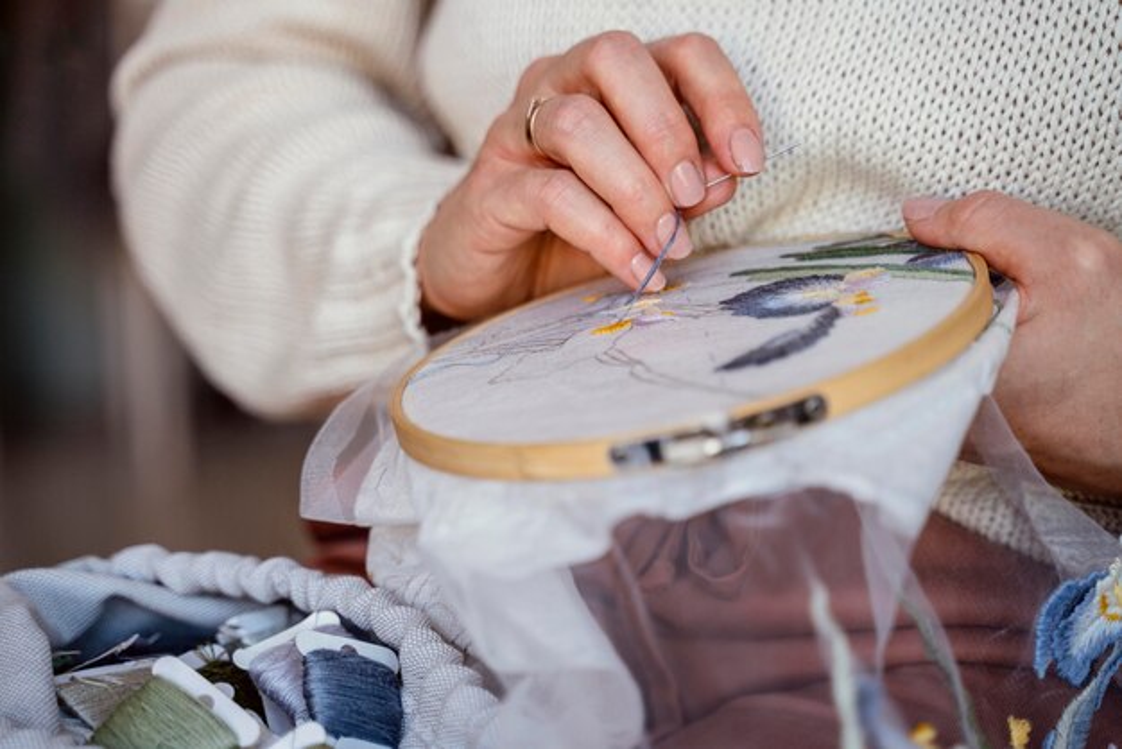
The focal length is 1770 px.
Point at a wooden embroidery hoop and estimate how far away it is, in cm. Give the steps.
Location: (696, 436)
Endpoints: (422, 463), (986, 323)
Size in pixels = √((986 - 422)² + (463 - 323)²) = 581 px
Actual size ≈ 17.5 cm
Distance = focal length × actual size / size in pixels = 1770 × 17.5 / 581 = 53.3 cm
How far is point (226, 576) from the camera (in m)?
0.690
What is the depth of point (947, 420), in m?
0.551
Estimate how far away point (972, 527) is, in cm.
65.4
